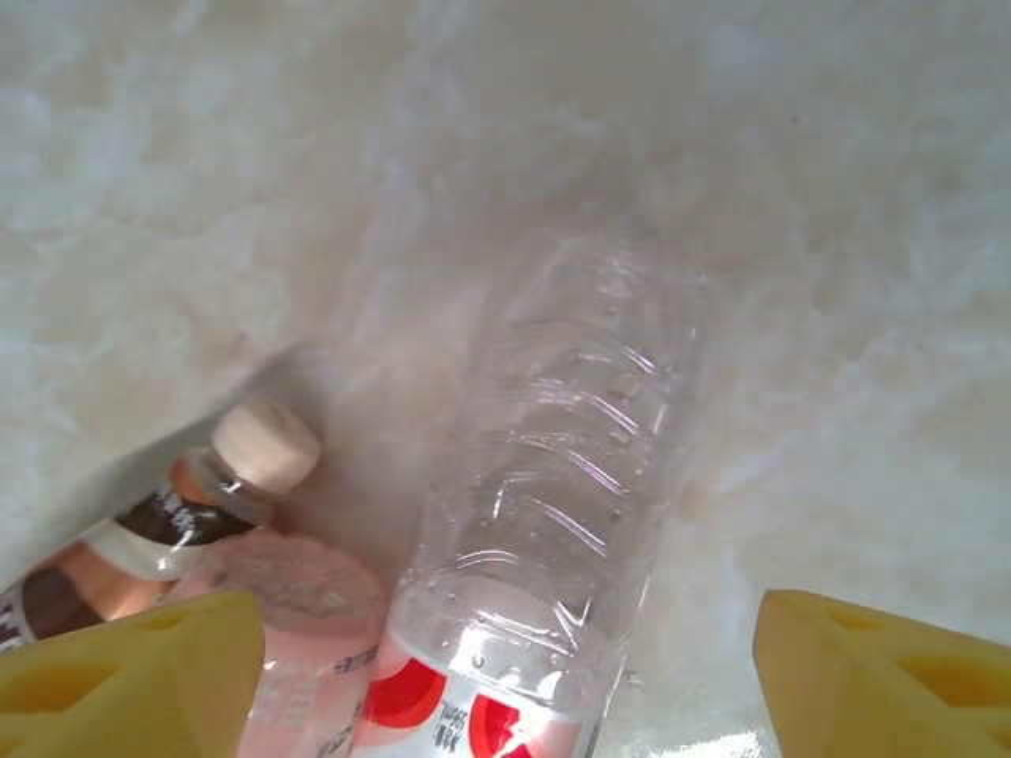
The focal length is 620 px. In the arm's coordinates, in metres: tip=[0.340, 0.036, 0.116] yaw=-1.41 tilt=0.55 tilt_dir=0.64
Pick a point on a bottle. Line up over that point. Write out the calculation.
Bottle: pixel (531, 608)
Spot straight below the gripper: (599, 509)
Offset right in the picture ≈ -0.010 m
Offset up in the picture ≈ -0.017 m
Picture right, in the arm's axes = (cos(yaw), sin(yaw)) = (cos(-1.41), sin(-1.41)) = (0.160, -0.987)
Picture up, in the arm's axes = (-sin(yaw), cos(yaw)) = (0.987, 0.160)
Move = offset right × picture right + offset up × picture up = -0.010 × (0.160, -0.987) + (-0.017) × (0.987, 0.160) = (-0.018, 0.007) m
Target = tip + move = (0.340, 0.036) + (-0.018, 0.007) = (0.322, 0.043) m
Distance to move = √((-0.018)² + 0.007²) = 0.019 m
Lined up before moving (within 0.02 m)? 0.019 < 0.02, so yes
